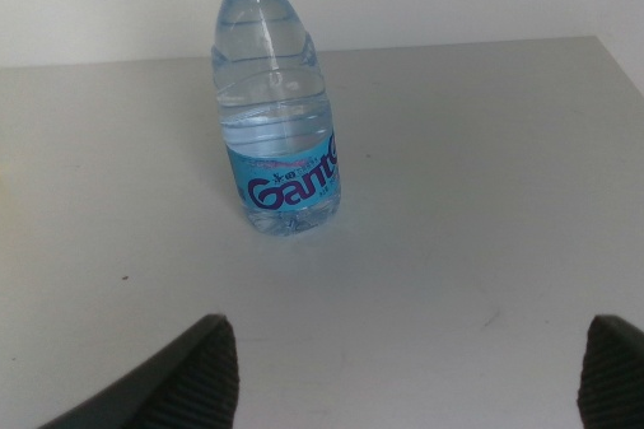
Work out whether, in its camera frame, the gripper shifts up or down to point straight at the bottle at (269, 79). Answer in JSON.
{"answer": "up"}
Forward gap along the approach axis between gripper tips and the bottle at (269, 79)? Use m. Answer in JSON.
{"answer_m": 0.216}
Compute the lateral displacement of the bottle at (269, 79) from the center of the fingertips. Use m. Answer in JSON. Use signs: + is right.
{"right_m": -0.067}
